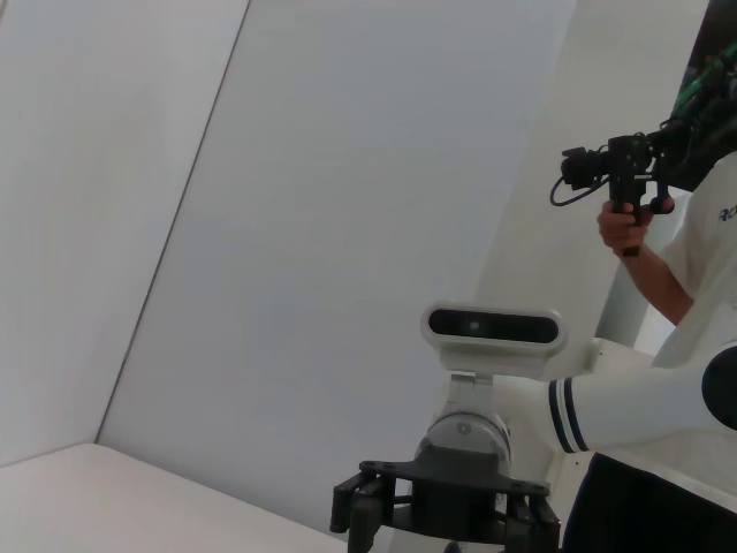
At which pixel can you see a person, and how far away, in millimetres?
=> (x=679, y=287), 1099mm
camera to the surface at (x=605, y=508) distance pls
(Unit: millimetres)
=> 1153mm.
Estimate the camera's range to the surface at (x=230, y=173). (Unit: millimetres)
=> 888mm.
